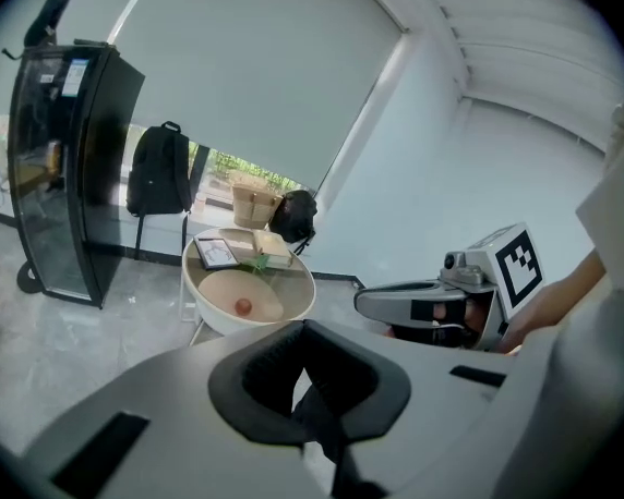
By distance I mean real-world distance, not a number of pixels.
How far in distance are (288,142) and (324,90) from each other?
0.480 m

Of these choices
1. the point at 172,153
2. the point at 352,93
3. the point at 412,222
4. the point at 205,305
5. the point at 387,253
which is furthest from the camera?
the point at 387,253

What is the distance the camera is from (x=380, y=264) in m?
2.002

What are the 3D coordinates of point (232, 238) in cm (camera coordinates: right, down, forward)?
(-42.7, -6.0, 83.5)

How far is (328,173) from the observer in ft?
4.431

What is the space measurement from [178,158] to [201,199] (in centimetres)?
28.9

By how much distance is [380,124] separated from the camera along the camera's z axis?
1028mm

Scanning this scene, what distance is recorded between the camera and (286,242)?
1.266m

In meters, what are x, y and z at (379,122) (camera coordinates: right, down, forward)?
(0.522, -0.954, 1.015)

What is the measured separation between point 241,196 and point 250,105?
603mm

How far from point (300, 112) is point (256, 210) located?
768mm

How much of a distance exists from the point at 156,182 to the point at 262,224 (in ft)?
2.395

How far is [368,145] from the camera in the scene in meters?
1.095

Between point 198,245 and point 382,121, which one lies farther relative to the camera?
point 382,121

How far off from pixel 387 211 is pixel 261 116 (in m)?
1.463

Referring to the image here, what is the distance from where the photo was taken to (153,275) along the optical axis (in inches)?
31.95

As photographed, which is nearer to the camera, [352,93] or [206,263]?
[206,263]

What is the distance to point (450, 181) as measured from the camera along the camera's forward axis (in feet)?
4.762

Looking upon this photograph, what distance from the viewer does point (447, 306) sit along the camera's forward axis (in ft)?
0.408

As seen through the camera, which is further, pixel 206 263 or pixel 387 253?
pixel 387 253

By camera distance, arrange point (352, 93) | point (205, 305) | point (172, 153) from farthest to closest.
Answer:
point (352, 93), point (172, 153), point (205, 305)

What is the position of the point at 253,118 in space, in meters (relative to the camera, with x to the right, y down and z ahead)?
(-0.366, -0.843, 0.841)

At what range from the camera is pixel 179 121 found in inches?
25.19
